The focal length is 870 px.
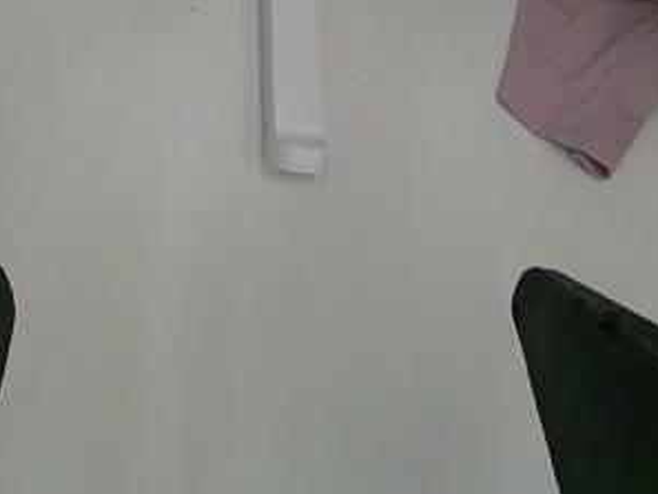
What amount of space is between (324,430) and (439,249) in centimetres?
12.2

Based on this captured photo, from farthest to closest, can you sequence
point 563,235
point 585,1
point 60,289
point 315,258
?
point 585,1 → point 563,235 → point 315,258 → point 60,289

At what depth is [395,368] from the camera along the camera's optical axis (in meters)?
0.45

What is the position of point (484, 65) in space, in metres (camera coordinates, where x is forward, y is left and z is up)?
(0.543, -0.097, 0.115)

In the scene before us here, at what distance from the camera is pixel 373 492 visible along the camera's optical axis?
1.404 feet

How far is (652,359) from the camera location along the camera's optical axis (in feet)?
0.35

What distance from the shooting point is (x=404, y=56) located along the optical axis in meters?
0.53

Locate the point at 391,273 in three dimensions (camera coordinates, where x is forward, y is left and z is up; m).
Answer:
(0.474, -0.033, -0.014)

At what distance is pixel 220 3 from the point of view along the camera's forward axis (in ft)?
1.71

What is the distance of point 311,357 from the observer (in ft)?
1.47

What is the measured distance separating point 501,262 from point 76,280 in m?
0.23

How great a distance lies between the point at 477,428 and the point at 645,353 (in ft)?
1.16

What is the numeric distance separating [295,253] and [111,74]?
15.0cm

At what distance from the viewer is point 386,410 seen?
445mm

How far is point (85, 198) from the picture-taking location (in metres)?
0.46

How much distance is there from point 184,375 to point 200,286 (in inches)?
1.85

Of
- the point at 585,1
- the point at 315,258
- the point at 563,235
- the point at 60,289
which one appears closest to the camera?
the point at 60,289

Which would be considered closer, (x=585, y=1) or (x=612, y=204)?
(x=612, y=204)

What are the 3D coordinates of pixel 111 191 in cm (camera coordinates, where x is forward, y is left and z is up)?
(46.0, 11.7, 3.0)

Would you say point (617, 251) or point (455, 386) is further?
point (617, 251)

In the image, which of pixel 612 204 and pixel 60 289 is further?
pixel 612 204

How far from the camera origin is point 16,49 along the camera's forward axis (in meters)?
0.48

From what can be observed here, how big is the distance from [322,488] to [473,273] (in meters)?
0.14
